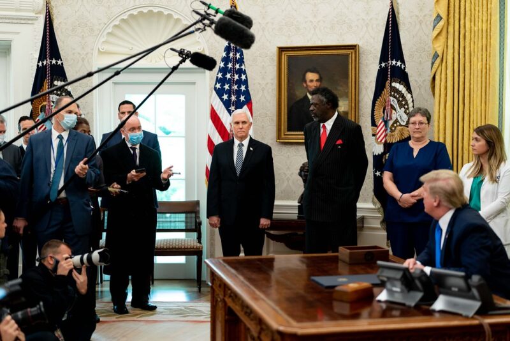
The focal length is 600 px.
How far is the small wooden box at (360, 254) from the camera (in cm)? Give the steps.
Opposite edges: (338, 255), (389, 254)
Real size across the view ≈ 27.6 cm
Size in the image = √((389 − 338)² + (255 − 254)²) = 51 px
Depth = focal length × real size ÷ size in the image = 600 × 27.6 ÷ 51 = 324.7 cm
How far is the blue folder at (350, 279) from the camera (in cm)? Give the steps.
Opposite edges: (315, 282), (380, 280)
Real size across the view ≈ 29.4 cm
Size in the image = √((380 − 315)² + (282 − 280)²) = 65 px
Depth = focal length × real size ÷ size in the image = 600 × 29.4 ÷ 65 = 271.4 cm
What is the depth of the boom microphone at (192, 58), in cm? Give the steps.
Opposite edges: (169, 48), (216, 64)
Real size across the view ≈ 22.7 cm
Size in the image = √((216 − 169)² + (64 − 48)²) = 50 px
Depth = focal length × real size ÷ size in the image = 600 × 22.7 ÷ 50 = 272.4 cm
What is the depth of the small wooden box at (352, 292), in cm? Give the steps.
Opposite edges: (332, 295), (373, 289)
Real size across the view ≈ 16.2 cm
Size in the image = √((373 − 332)² + (295 − 289)²) = 41 px
Depth = focal length × real size ÷ size in the image = 600 × 16.2 ÷ 41 = 237.1 cm
